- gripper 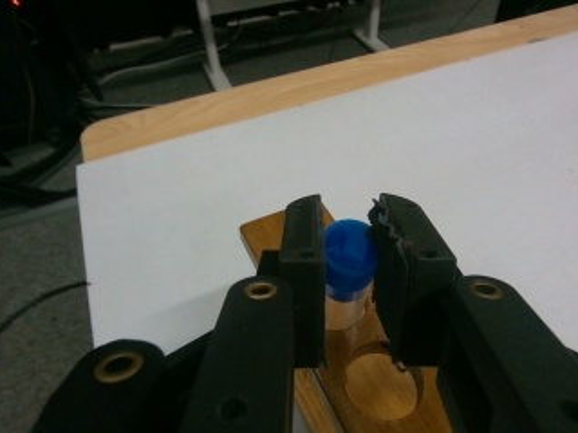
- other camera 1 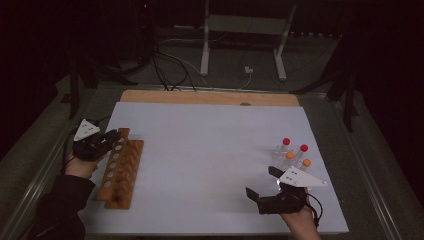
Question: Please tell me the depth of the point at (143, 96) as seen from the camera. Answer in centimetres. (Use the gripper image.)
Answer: Estimated at 162.8 centimeters.

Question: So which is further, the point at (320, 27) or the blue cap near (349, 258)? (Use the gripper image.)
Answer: The point at (320, 27), by depth.

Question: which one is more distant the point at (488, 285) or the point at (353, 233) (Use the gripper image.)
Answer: The point at (353, 233), by depth.

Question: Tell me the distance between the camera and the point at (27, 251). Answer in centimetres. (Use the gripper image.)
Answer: It's roughly 110.1 centimeters from the lens.

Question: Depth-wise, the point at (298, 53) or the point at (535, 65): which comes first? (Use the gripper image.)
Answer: Should be the point at (535, 65).

